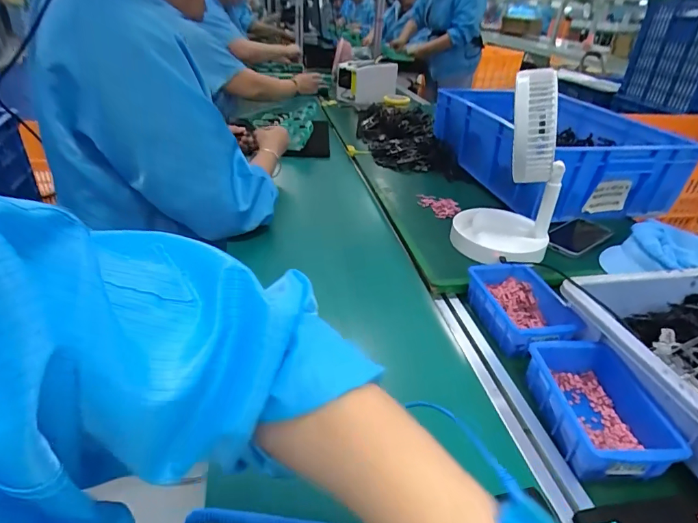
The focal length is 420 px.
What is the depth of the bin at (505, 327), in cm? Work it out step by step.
Endpoints: (474, 313), (576, 314)
True size ≈ 14.1 cm
Size in pixels = √((576 − 474)² + (314 − 313)²) = 102 px
Distance from the camera = focal length × true size ÷ size in pixels = 420 × 14.1 ÷ 102 = 58.1 cm
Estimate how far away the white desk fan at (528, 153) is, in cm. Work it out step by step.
Endpoints: (538, 69), (492, 264)
True size ≈ 31.1 cm
Size in pixels = √((538 − 492)² + (264 − 69)²) = 200 px
Distance from the camera = focal length × true size ÷ size in pixels = 420 × 31.1 ÷ 200 = 65.3 cm
